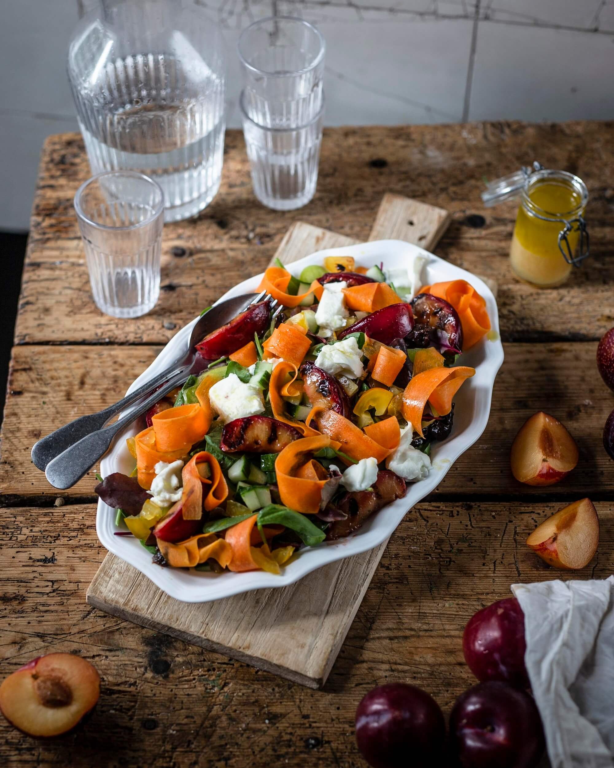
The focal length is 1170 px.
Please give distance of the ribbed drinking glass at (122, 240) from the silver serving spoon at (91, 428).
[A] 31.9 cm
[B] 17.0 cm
B

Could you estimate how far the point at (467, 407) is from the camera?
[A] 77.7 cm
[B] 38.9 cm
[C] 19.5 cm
A

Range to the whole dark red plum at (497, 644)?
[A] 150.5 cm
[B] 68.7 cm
B

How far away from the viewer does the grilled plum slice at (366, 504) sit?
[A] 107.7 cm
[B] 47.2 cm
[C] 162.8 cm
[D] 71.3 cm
D

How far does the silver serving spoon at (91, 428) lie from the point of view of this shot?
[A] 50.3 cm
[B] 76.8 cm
B

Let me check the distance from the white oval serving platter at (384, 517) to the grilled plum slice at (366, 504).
1.4 cm.

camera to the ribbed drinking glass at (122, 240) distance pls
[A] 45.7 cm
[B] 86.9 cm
B

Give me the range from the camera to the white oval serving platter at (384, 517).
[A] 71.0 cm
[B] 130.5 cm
A

